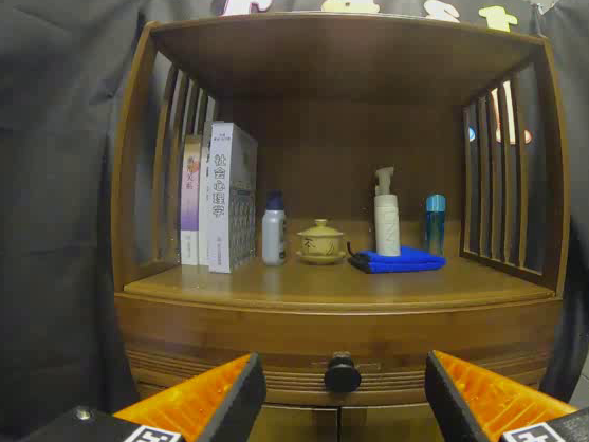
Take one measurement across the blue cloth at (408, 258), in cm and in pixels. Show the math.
Real span ≈ 14.8 cm
Endpoints: (351, 262), (442, 256)
Span in the image = sqrt((442 - 351)^2 + (262 - 256)^2) = 91 px
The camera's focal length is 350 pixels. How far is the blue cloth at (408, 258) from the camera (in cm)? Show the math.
Distance from the camera = focal length * real span / span in the image = 350 * 14.8 / 91 = 56.9 cm
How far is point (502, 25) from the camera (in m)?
1.252
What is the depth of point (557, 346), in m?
1.024
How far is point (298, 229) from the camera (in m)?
0.691
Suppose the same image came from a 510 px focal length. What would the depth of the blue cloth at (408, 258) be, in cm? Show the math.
Distance from the camera = focal length * real span / span in the image = 510 * 14.8 / 91 = 82.9 cm
